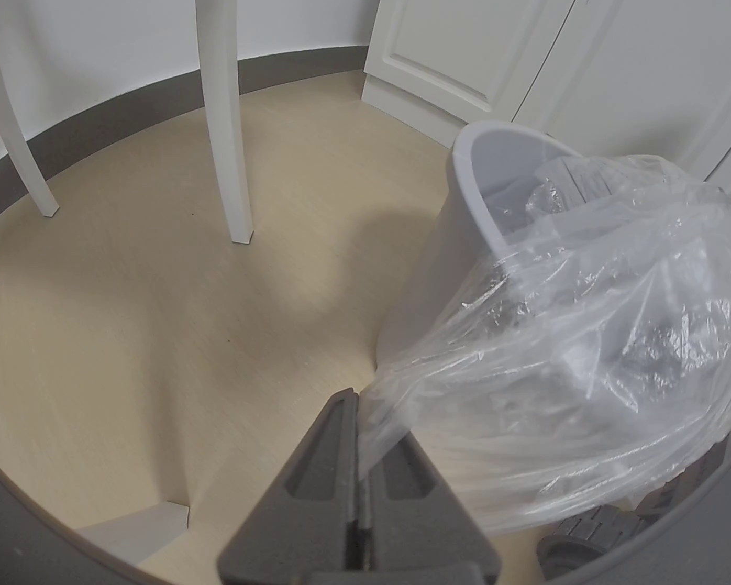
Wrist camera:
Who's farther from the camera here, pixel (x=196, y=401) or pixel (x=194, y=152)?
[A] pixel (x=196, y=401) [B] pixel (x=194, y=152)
B
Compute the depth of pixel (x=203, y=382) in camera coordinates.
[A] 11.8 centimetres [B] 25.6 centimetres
B
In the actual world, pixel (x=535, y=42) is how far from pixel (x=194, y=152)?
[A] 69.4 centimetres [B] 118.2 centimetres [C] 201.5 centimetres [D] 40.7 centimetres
A
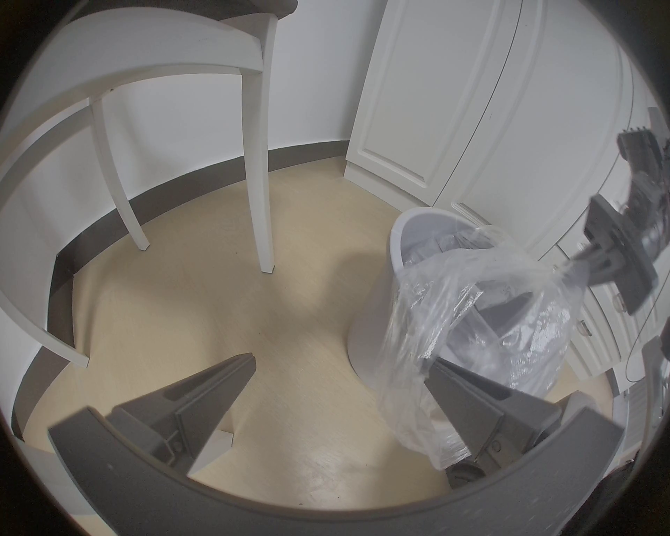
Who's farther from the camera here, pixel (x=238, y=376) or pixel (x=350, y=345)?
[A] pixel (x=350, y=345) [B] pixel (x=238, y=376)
A
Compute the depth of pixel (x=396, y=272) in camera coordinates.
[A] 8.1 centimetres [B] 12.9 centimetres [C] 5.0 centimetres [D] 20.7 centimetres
B
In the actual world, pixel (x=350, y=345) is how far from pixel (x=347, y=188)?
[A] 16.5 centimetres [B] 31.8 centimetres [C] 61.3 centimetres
C
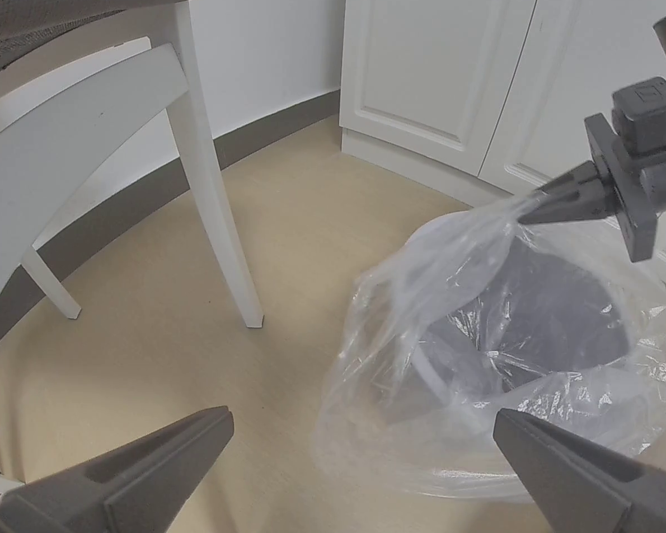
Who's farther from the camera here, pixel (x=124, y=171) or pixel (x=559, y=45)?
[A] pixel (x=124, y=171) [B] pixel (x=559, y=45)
A
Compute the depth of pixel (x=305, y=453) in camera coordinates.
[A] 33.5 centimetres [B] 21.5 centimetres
A
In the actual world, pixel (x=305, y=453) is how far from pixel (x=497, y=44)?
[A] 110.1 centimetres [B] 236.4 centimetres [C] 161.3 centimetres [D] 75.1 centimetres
D
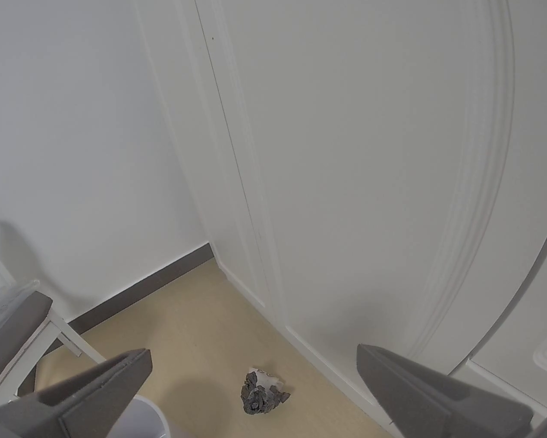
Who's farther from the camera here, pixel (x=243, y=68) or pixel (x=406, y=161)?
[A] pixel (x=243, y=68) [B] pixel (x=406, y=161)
A
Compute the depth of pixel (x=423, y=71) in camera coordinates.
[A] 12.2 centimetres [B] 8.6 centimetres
A
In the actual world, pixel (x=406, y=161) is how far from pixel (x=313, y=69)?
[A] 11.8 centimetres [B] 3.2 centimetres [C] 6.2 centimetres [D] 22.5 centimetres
A
